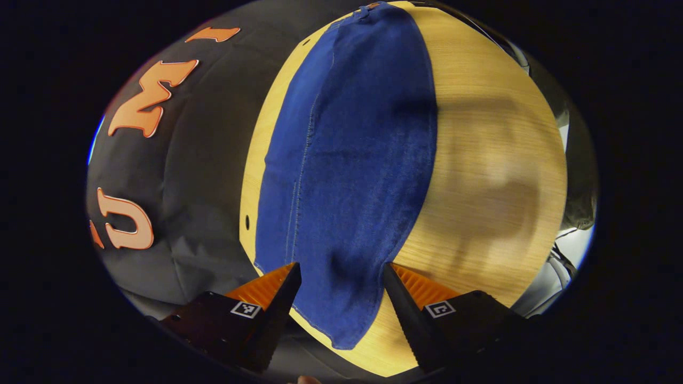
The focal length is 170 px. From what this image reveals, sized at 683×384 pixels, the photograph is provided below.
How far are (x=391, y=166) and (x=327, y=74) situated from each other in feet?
0.79

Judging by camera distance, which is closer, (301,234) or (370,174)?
(370,174)

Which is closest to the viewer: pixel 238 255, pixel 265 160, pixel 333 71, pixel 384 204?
pixel 384 204

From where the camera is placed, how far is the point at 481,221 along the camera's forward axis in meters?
0.09

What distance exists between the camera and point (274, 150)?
38.8cm

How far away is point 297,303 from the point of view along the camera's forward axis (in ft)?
0.86

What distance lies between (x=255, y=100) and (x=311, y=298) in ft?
2.86

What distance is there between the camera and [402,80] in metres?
0.13

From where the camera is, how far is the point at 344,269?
7.06 inches

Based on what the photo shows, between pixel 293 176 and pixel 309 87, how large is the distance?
8.50 inches

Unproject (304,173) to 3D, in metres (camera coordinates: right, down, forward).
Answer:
(-0.055, -0.038, 0.257)

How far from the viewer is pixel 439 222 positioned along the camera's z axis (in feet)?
0.37

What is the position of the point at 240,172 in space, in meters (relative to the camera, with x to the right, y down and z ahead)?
(-0.444, -0.118, 0.658)

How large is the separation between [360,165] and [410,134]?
2.45 inches

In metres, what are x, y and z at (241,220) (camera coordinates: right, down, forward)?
(-0.432, 0.125, 0.651)

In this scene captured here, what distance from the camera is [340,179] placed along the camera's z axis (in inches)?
7.71

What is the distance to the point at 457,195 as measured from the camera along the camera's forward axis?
10.5 centimetres

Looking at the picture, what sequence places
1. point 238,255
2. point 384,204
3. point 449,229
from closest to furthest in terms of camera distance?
point 449,229 < point 384,204 < point 238,255

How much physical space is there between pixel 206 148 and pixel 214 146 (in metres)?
0.04

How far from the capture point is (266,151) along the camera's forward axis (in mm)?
446

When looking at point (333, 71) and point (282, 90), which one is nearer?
point (333, 71)

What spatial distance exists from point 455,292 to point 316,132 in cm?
27.1
